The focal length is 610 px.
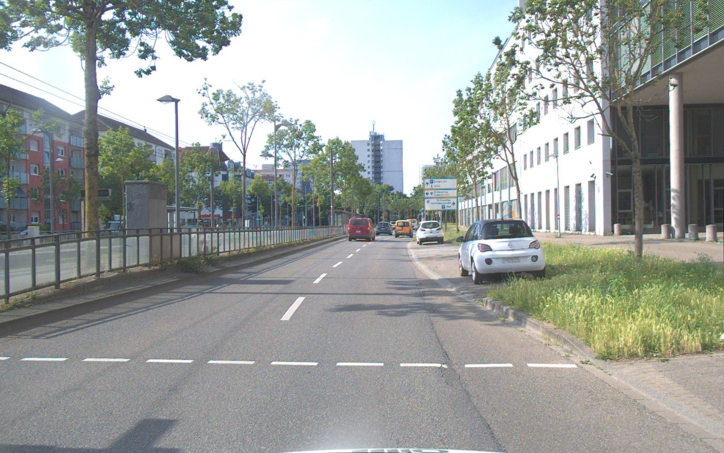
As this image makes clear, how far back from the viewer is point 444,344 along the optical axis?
25.1 feet

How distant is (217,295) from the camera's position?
12840 millimetres

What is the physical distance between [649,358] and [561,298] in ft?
6.15

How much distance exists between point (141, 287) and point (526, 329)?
27.2ft

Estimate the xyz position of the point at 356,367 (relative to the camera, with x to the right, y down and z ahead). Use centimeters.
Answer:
(-13, 146, 648)

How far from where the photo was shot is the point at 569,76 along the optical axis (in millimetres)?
13357

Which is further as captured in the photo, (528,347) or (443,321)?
(443,321)

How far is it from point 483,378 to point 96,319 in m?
6.55

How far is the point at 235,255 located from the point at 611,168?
27.1 metres

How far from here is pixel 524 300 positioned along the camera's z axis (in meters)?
9.52

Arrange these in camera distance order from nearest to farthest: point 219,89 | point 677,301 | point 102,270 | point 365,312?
point 677,301 < point 365,312 < point 102,270 < point 219,89

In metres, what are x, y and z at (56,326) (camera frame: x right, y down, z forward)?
(-4.63, 1.47, 9.06)

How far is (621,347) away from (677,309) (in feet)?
3.89

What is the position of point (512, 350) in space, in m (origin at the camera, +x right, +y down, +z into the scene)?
(1.69, 1.43, 7.13)

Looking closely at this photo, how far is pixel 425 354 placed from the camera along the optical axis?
7.12m

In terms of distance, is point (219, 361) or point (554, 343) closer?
point (219, 361)

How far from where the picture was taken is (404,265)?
21075 millimetres

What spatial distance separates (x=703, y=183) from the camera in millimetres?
40363

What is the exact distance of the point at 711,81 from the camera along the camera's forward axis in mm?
29882

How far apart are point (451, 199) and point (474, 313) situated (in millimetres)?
41141

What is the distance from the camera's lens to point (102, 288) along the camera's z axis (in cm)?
1216

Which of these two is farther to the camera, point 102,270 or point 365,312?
point 102,270

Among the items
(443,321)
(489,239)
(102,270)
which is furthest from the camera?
(489,239)
